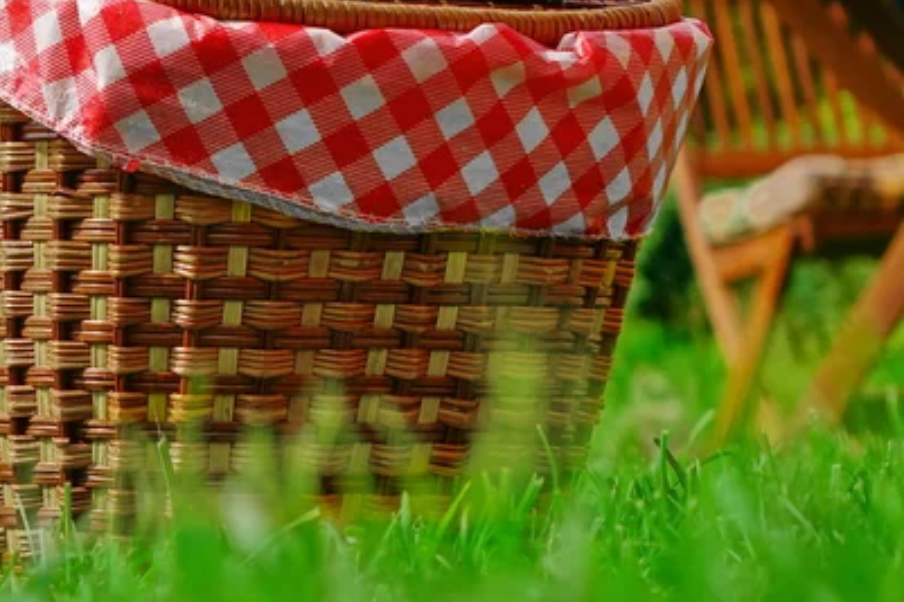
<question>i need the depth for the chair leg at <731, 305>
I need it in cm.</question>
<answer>I'd estimate 368.0 cm.</answer>
